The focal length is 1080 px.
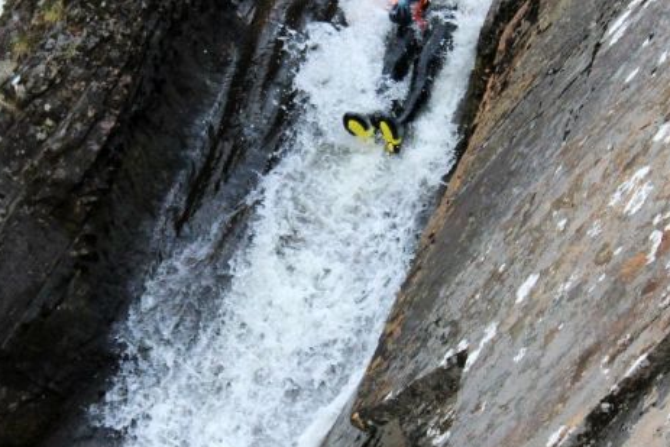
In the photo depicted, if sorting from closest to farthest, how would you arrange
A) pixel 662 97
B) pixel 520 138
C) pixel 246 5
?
pixel 662 97, pixel 520 138, pixel 246 5

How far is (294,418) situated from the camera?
1003 cm

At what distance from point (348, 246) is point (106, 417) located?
282 centimetres

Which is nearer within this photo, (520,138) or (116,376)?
(520,138)

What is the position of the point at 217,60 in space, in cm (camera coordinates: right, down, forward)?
(-126, -177, 1164)

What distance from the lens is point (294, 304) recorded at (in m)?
10.7

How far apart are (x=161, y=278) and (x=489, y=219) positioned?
14.5 ft

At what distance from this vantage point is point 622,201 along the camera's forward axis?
5581 mm

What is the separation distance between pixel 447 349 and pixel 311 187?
4.67 m

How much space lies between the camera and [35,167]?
10.2 m

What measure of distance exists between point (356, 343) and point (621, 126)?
456cm

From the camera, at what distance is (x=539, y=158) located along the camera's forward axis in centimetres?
733

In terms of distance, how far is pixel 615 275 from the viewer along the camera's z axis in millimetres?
5224

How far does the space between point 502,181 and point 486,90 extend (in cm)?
263

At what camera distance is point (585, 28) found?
801cm

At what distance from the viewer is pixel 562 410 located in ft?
16.4

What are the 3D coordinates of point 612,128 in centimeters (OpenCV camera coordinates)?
(164, -56, 631)

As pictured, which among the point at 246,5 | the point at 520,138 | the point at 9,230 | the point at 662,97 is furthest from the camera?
the point at 246,5

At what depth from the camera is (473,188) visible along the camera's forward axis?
8.51 m

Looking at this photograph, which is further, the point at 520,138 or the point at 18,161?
the point at 18,161

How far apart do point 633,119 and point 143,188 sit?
6095 millimetres

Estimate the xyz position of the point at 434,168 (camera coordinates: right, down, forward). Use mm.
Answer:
(1000, -551, 10769)

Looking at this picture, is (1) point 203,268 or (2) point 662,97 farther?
(1) point 203,268
